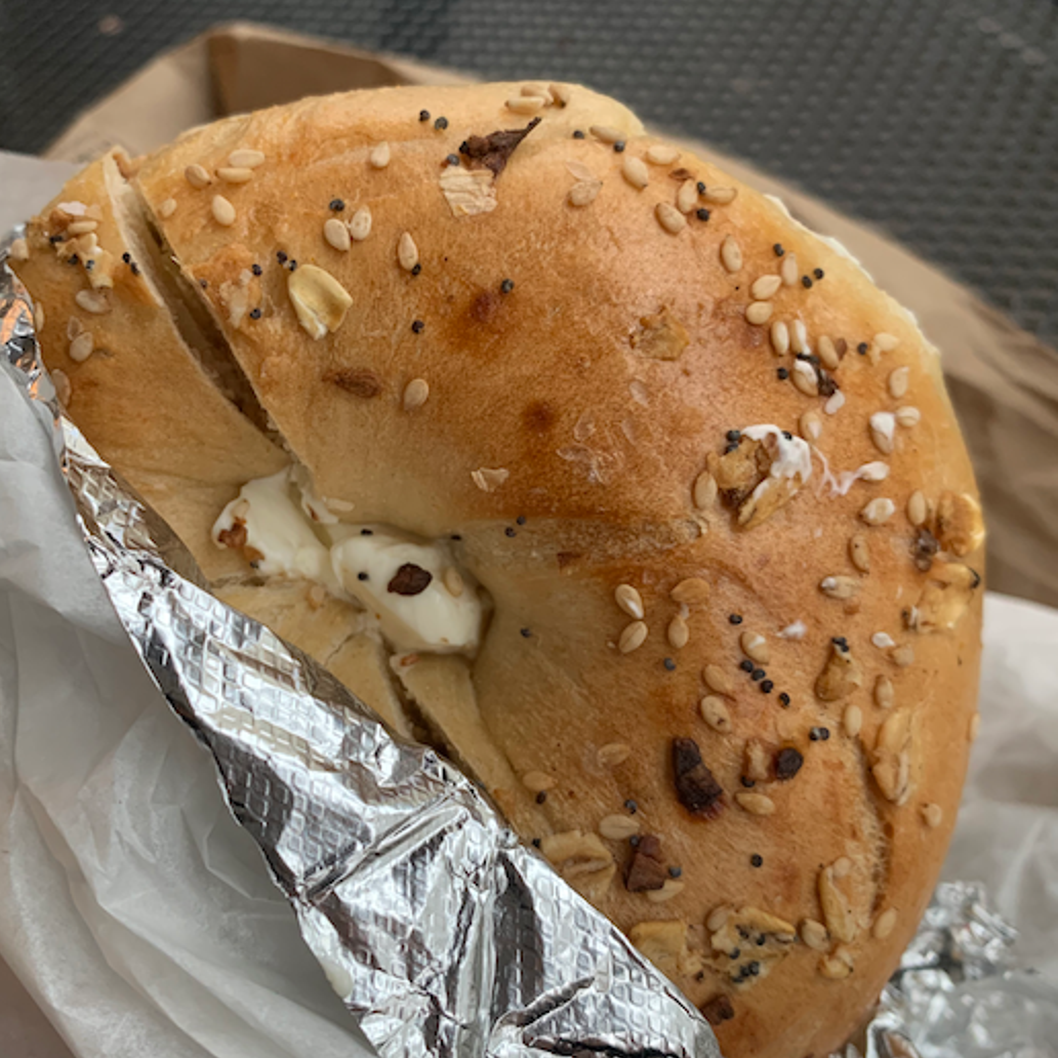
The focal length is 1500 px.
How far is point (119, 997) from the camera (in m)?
0.13
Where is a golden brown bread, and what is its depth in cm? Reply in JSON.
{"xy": [579, 503], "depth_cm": 13.7}
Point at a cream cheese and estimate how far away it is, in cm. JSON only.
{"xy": [357, 564], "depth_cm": 14.6}
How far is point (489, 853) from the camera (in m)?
0.13
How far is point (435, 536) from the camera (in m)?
0.15
